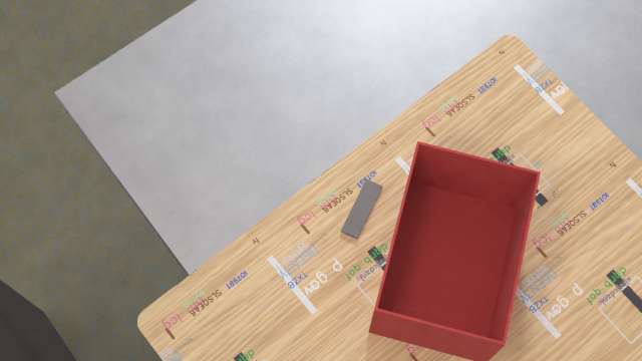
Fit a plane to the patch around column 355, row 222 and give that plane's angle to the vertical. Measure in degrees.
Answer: roughly 90°
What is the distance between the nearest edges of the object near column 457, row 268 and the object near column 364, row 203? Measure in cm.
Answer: roughly 2.9 centimetres
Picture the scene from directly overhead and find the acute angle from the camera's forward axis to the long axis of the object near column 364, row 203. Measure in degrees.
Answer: roughly 25°
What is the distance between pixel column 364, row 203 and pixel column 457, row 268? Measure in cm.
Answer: roughly 14.3 centimetres
